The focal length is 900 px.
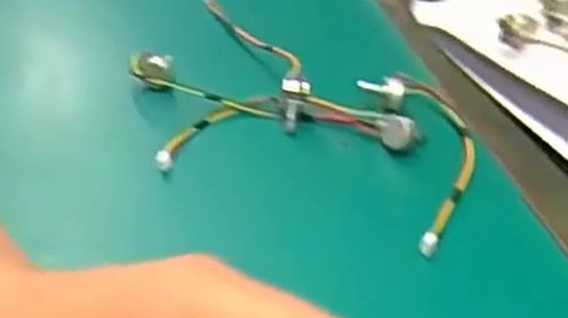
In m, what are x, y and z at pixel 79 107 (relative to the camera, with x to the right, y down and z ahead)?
(-0.205, -0.052, 0.904)

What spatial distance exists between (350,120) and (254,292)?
0.966ft

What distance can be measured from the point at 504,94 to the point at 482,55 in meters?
0.031

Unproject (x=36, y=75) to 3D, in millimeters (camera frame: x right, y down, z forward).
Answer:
(-247, -83, 902)

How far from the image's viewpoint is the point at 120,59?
34.26 inches

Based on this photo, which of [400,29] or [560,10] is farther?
[400,29]

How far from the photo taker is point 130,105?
2.869ft

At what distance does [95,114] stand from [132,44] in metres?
0.085

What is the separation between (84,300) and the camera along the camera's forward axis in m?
0.198

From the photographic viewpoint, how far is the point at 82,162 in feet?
3.033

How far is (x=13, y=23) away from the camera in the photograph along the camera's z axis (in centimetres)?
88.8

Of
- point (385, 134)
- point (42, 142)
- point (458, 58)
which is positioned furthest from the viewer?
point (42, 142)

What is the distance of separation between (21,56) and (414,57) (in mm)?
477

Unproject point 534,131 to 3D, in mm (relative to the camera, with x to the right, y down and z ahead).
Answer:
(128, -14, 465)

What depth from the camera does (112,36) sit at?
870 millimetres

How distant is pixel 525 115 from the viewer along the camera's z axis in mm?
469

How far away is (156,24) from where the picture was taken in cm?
83.9

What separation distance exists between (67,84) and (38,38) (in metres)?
0.052

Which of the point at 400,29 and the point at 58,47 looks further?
the point at 58,47

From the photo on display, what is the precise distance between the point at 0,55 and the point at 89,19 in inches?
4.01

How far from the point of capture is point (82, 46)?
88.2cm

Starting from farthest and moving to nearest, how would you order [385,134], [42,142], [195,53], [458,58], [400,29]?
[42,142] > [195,53] > [400,29] > [458,58] > [385,134]

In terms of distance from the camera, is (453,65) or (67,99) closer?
(453,65)
